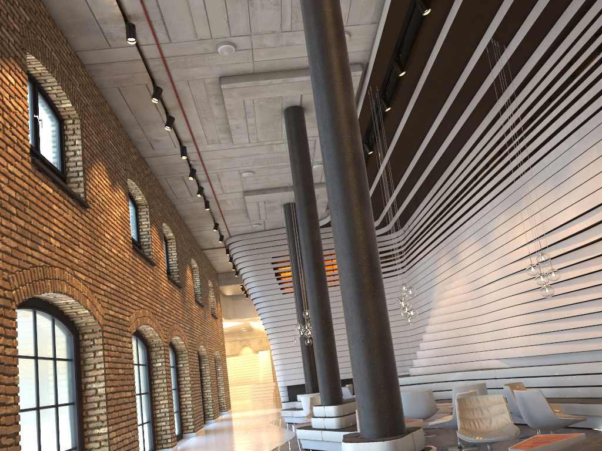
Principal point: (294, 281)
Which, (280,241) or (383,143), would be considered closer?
(383,143)

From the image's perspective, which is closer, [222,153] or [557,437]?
[557,437]

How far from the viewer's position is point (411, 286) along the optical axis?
15.7m

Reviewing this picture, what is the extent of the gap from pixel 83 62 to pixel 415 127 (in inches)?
241

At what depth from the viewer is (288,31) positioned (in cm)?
750

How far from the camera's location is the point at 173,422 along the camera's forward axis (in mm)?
10902

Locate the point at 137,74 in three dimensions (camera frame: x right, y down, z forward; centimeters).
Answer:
(-245, -323, 807)

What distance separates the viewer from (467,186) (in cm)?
1089

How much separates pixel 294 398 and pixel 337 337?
265 centimetres

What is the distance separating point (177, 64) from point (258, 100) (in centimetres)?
160

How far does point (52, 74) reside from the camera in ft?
21.1

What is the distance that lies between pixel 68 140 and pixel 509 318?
7.78m

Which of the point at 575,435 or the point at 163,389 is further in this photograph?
the point at 163,389

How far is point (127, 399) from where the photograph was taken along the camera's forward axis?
792 centimetres

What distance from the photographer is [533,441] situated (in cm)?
503

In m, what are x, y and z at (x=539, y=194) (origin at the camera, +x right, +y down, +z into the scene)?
(3.67, -1.32, 7.79)

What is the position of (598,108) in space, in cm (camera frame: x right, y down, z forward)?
(365, -209, 624)

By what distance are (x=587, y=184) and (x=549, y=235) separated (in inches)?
48.4

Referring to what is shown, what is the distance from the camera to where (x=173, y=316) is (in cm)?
1222

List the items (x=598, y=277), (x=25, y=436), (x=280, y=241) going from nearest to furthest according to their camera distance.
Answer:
(x=25, y=436), (x=598, y=277), (x=280, y=241)

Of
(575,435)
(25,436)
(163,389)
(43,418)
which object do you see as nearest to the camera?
(575,435)

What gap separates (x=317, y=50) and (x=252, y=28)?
3.13 m

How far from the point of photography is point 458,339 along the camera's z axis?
11044mm
